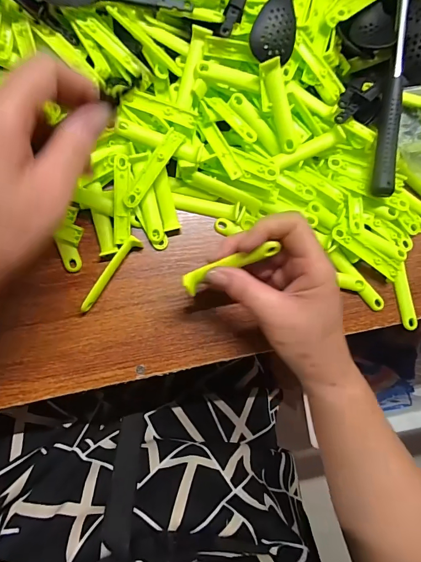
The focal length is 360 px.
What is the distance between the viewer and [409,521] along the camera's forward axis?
280 millimetres

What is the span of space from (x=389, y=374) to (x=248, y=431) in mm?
430

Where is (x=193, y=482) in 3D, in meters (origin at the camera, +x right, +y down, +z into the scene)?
(-0.016, 0.192, 0.342)

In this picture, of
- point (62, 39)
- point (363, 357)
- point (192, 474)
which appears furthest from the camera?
point (363, 357)

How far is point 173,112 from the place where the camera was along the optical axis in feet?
1.01

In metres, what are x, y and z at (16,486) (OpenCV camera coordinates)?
(-0.183, 0.193, 0.339)

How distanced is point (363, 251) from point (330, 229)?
0.04m

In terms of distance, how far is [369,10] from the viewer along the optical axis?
1.089 ft

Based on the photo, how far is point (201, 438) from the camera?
1.383 ft

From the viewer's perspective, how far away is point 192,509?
0.32 meters

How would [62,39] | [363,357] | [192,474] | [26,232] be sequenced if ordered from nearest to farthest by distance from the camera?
[26,232], [62,39], [192,474], [363,357]

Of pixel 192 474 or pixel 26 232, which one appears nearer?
pixel 26 232

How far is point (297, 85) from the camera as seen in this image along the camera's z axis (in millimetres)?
326

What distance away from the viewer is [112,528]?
11.52 inches

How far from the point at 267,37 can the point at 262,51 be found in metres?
0.01

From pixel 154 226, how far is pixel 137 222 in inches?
0.66

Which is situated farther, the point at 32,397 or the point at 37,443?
the point at 37,443

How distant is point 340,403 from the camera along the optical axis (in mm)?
275

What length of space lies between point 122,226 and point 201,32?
17.6 centimetres

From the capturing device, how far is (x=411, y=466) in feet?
0.97

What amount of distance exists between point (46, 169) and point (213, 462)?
1.048ft

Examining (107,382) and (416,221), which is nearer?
(107,382)

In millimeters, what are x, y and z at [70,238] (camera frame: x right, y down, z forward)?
(-121, -37, 312)
